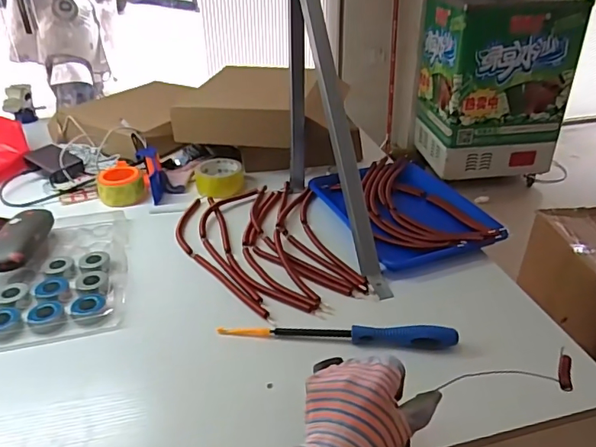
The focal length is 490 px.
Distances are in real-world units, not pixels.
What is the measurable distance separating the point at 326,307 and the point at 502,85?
5.846 ft

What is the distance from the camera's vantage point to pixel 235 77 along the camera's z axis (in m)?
1.211

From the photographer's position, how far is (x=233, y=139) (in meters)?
1.037

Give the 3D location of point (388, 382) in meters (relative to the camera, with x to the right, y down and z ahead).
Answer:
(0.074, 0.130, 0.400)

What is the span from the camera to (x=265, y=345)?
62.7 cm

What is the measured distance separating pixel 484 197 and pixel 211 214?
182.8cm

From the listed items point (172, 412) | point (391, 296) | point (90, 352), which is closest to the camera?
point (172, 412)

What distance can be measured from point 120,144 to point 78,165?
0.097 metres

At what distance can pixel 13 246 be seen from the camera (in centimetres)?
75.3

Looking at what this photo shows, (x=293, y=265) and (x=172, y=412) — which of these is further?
(x=293, y=265)

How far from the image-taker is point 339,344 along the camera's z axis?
2.059ft

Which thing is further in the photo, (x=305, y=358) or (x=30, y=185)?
(x=30, y=185)

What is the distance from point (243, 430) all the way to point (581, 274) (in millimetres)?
1239

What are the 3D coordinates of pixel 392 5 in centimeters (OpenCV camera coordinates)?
(46.3, -106.4, 239.2)

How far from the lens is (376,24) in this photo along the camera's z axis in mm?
2449

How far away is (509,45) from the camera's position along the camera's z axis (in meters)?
1.999

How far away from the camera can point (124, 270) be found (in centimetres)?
75.9

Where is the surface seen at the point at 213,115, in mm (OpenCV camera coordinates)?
(-173, -221, 1015)

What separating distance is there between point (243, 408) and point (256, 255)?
282 millimetres

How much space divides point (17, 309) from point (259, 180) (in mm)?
517

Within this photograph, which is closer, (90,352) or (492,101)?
(90,352)

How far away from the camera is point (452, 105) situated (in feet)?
7.101

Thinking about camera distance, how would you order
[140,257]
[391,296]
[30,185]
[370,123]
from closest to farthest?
[391,296]
[140,257]
[30,185]
[370,123]
